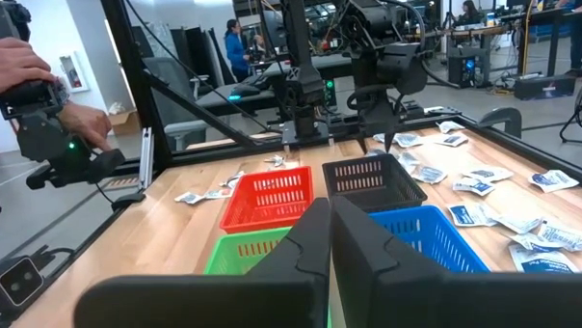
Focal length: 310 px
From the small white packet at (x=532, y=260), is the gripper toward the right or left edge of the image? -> left
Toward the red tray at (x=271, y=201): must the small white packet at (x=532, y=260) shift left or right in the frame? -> left
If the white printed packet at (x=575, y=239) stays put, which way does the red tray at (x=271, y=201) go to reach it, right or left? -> right
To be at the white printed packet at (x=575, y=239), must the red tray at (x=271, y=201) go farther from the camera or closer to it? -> closer
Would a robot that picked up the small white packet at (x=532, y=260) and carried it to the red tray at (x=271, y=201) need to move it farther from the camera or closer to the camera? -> farther
